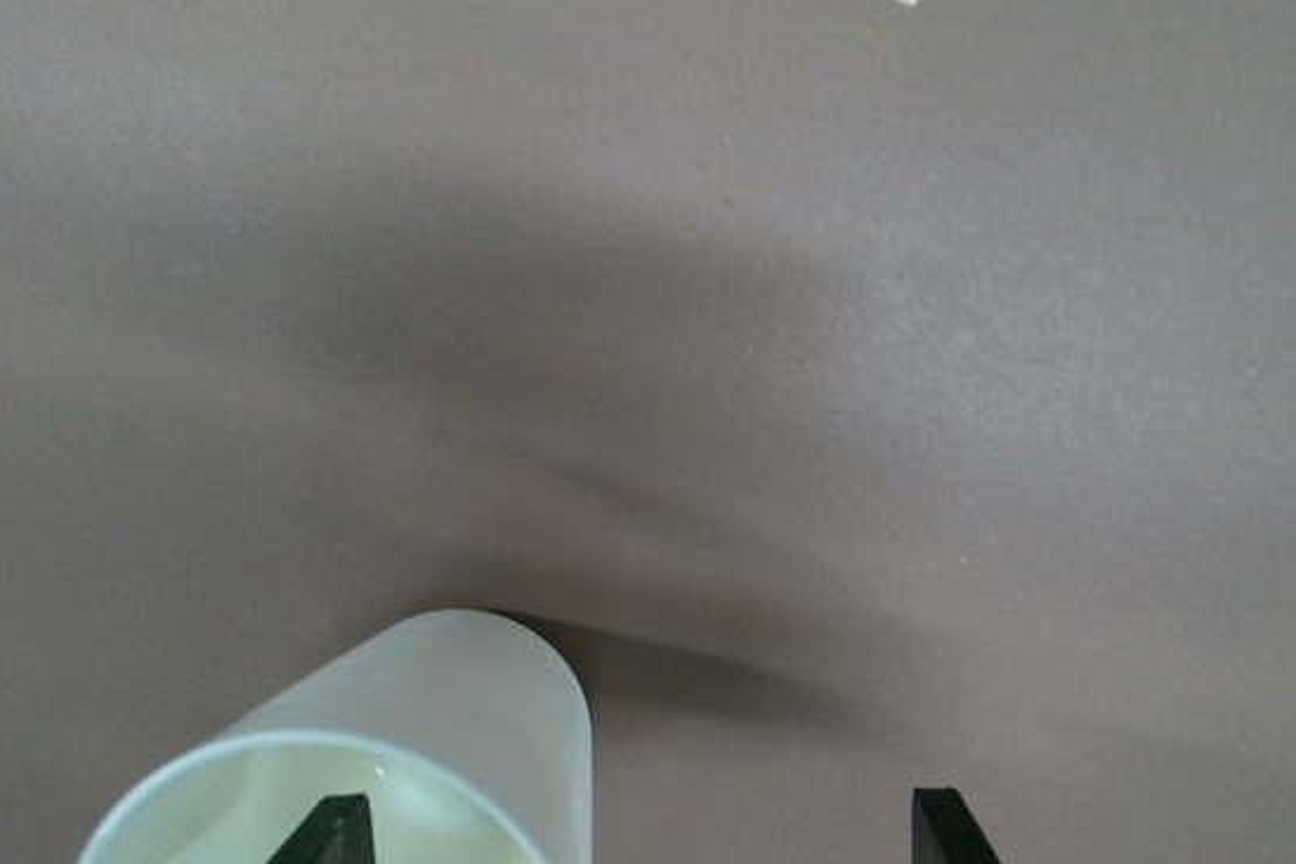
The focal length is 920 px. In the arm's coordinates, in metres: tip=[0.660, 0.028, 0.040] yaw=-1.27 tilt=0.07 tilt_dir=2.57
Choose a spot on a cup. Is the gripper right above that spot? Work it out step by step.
Cup: at (452, 721)
Spot straight below the gripper: (662, 707)
Offset right in the image ~ -0.027 m
Offset up in the image ~ 0.025 m
Image right, in the arm's axes = (cos(yaw), sin(yaw)) = (cos(-1.27), sin(-1.27)) = (0.296, -0.955)
Image up, in the arm's axes = (-sin(yaw), cos(yaw)) = (0.955, 0.296)
Move = offset right * image right + offset up * image up = -0.027 * (0.296, -0.955) + 0.025 * (0.955, 0.296) = (0.016, 0.033) m
New position = tip + move = (0.660, 0.028) + (0.016, 0.033) = (0.676, 0.061) m
Distance to move = sqrt(0.016**2 + 0.033**2) = 0.037 m
Lined up (within 0.02 m)? 0.037 >= 0.02, so no
